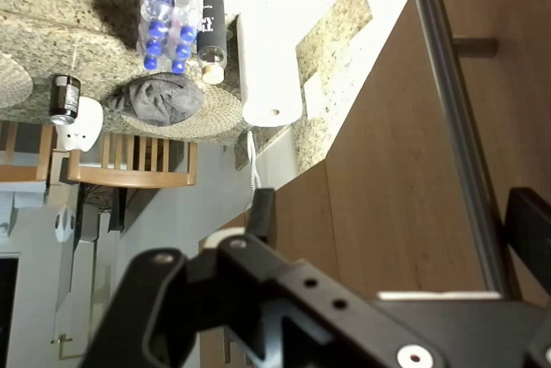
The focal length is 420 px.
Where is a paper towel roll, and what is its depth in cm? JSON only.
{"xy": [266, 46], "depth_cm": 109.0}
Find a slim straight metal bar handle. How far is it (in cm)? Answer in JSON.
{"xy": [487, 221], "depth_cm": 15.3}
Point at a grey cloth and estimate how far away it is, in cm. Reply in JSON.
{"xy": [162, 98], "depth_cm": 115.8}
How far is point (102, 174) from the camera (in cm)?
161.5
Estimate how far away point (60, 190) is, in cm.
344.3
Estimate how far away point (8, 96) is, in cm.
115.4
